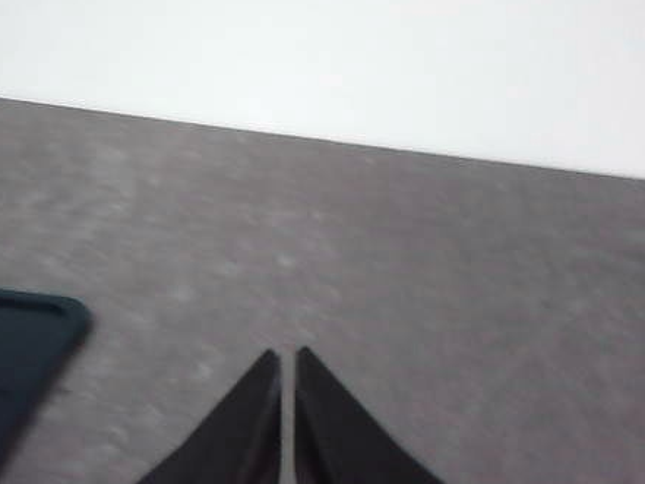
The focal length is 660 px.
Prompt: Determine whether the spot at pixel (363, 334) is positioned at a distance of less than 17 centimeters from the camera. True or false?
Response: False.

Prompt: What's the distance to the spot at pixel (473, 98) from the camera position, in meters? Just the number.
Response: 0.67

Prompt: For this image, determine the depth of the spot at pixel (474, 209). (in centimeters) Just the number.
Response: 59

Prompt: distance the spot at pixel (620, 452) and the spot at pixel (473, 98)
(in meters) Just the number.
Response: 0.41

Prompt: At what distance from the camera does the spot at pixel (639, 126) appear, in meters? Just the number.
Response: 0.67

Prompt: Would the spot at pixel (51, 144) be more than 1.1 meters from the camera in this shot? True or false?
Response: False.

